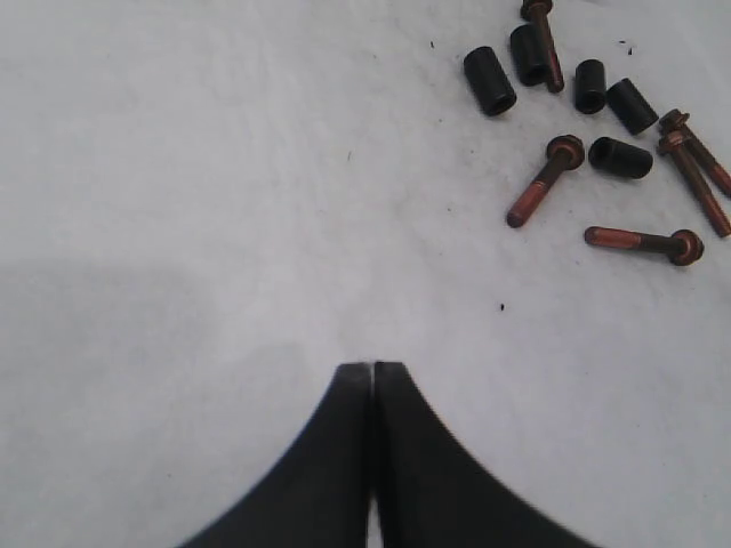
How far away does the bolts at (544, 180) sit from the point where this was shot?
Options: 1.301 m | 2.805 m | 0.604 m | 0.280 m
0.280 m
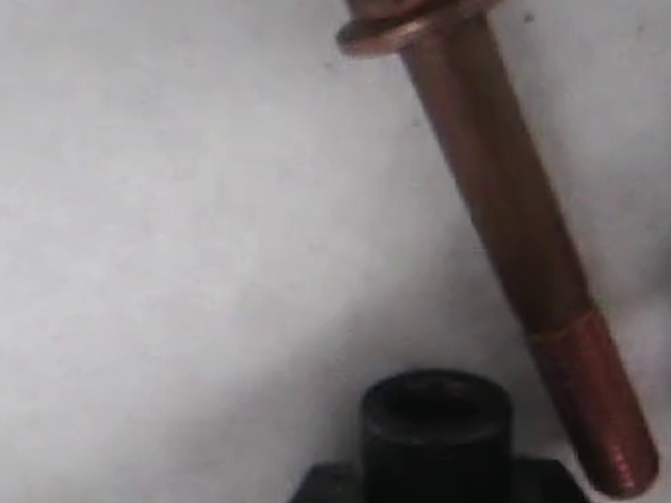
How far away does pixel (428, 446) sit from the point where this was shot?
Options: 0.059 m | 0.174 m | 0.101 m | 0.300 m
0.101 m
